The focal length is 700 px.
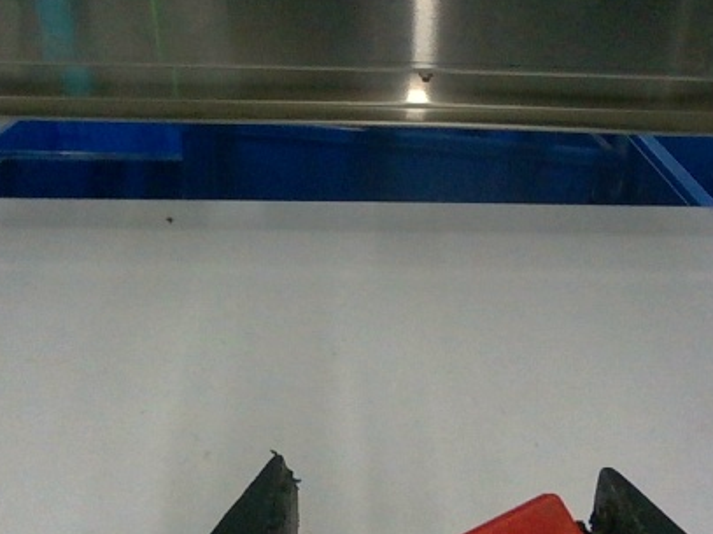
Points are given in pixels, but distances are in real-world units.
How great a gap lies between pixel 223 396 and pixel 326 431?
2.30 inches

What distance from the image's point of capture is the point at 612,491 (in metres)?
0.092

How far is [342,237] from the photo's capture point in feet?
1.550

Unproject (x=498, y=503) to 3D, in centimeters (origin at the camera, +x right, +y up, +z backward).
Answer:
(6.6, -10.9, -31.3)

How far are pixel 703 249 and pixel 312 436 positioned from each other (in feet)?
1.001

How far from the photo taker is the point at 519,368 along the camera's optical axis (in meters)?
0.380

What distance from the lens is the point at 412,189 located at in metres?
0.779

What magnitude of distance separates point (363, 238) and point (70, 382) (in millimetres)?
201

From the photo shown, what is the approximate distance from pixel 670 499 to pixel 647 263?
18.7cm

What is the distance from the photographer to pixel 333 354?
38.7 centimetres

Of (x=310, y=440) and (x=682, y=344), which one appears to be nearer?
(x=310, y=440)

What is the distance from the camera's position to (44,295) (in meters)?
0.423

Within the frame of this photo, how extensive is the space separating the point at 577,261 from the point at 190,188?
18.23 inches

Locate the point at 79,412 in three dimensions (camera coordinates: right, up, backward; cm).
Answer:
(-13.9, -7.4, -35.3)

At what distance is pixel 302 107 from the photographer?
42.1 cm

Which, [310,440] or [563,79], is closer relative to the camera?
[310,440]

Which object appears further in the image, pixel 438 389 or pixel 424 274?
pixel 424 274

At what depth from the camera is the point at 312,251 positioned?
1.507 ft

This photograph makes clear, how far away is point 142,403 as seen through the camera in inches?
14.08

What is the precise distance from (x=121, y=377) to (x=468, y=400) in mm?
183

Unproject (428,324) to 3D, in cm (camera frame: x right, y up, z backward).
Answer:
(4.3, -3.4, -40.8)
